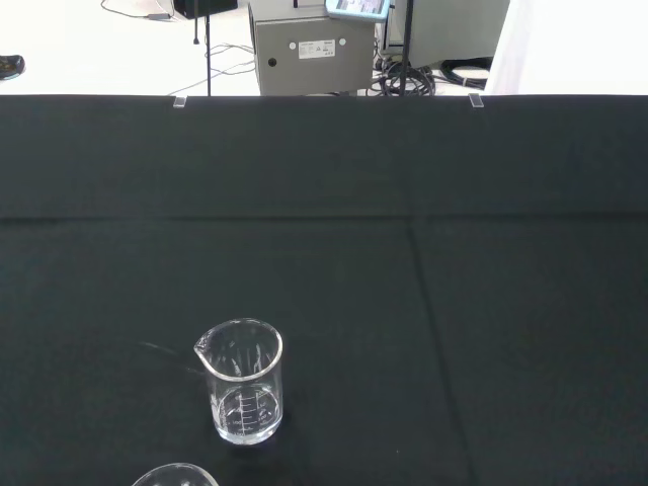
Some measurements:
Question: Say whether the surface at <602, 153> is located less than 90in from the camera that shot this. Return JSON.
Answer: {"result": true}

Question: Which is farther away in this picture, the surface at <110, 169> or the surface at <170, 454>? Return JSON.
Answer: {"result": "surface at <110, 169>"}

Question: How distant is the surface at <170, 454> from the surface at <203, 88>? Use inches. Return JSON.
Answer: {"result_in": 87.8}

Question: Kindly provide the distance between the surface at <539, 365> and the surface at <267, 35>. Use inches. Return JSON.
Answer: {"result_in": 71.9}

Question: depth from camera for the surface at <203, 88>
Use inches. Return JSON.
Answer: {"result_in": 101.6}

